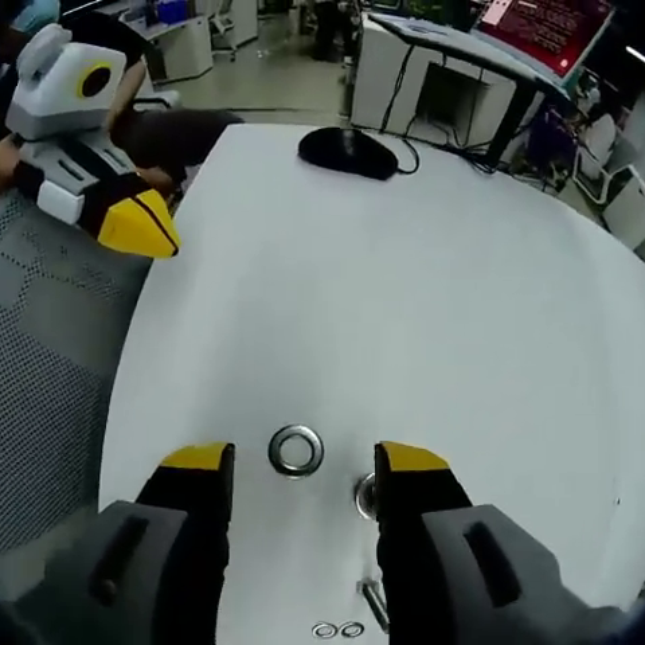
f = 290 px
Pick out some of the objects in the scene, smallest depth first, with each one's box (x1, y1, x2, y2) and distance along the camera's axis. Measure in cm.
- round metal part: [355, 473, 376, 520]; 15.0 cm
- metal ring: [267, 425, 324, 478]; 17.4 cm
- black computer mouse: [298, 126, 398, 180]; 25.9 cm

